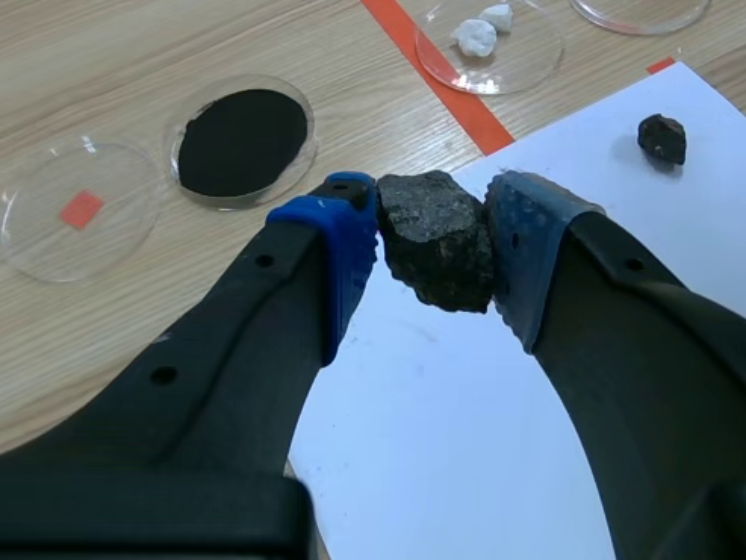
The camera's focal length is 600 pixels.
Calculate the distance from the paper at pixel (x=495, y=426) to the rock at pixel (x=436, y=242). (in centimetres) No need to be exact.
15 cm.
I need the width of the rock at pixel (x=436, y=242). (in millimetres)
25 mm.
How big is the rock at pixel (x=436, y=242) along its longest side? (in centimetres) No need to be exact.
4 cm.
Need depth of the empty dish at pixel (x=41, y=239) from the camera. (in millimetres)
330 mm.
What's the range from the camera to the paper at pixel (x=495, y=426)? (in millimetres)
256 mm.
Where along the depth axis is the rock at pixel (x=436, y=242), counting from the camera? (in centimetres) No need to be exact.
14 cm.
